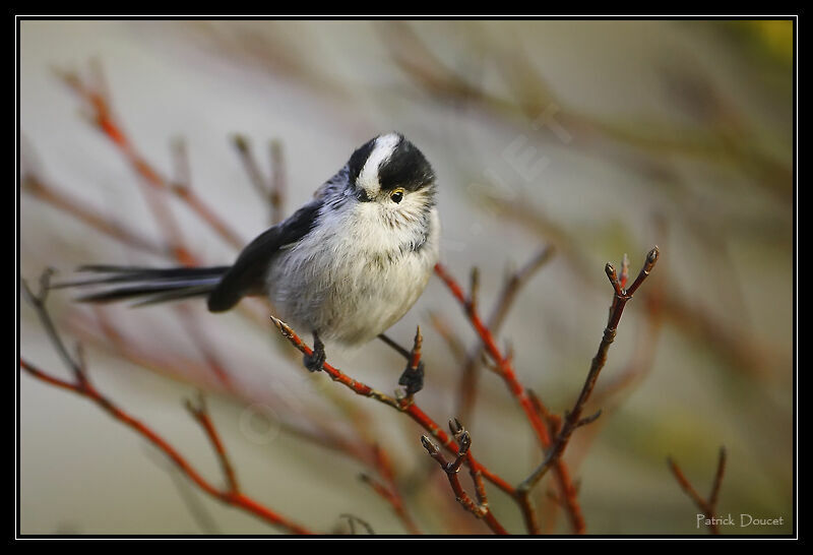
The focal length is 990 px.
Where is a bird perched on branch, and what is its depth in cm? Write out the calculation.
Position in the image: (320, 255)
Opposite edges: (55, 286), (439, 222)
Size in pixels = √((439 − 55)² + (286 − 222)²) = 389 px
Actual size ≈ 10.8 cm
Distance from the camera = focal length × actual size ÷ size in pixels = 990 × 10.8 ÷ 389 = 27.5 cm
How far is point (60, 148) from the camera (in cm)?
34.5
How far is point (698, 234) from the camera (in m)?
0.370
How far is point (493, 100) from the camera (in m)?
0.363
